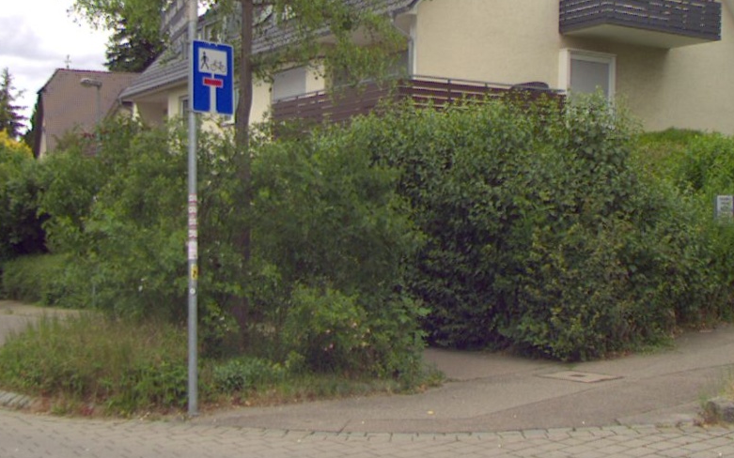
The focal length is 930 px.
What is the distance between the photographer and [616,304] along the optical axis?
10578 mm

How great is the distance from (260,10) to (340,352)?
404cm

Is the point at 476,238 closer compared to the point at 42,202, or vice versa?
the point at 42,202

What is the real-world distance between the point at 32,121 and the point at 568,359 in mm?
67538

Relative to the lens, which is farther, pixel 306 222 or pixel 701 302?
pixel 701 302

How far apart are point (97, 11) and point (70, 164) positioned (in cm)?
183

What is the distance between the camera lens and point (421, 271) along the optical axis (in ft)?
41.9

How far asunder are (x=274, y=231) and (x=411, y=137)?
119 inches

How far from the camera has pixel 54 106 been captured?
59.1 m

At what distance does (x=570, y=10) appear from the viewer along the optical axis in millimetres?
23791

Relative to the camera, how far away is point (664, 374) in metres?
9.53

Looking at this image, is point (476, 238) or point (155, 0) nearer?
point (155, 0)

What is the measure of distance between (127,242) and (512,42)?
53.2ft

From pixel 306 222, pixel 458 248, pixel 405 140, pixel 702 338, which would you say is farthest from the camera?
pixel 405 140

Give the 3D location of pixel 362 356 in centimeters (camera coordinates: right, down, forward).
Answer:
(-7, 121, 936)

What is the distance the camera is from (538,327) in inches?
424

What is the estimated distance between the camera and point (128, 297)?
904cm

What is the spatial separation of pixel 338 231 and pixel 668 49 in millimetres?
19166

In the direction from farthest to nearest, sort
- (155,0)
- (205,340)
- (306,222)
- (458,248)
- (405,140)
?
(405,140)
(458,248)
(155,0)
(306,222)
(205,340)

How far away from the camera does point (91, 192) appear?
34.5 feet

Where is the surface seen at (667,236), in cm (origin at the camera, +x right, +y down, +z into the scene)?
(341, 8, 1110)

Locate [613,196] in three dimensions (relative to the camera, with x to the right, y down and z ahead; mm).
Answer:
(2823, -367, 11155)

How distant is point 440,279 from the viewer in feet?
40.6
